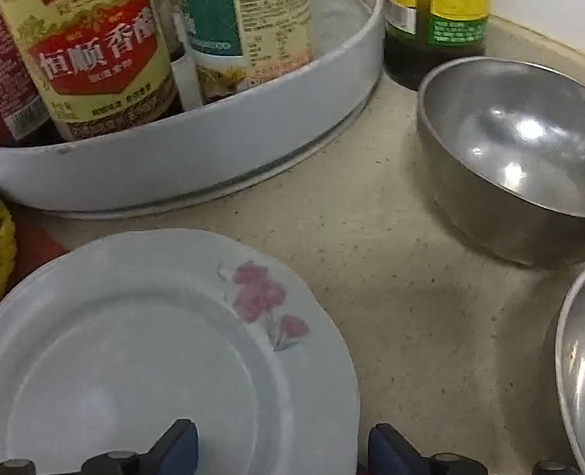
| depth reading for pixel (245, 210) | 0.240 m |
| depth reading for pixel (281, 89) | 0.211 m |
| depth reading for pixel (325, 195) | 0.242 m |
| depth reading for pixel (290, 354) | 0.169 m |
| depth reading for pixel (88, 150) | 0.198 m |
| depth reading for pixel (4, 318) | 0.188 m |
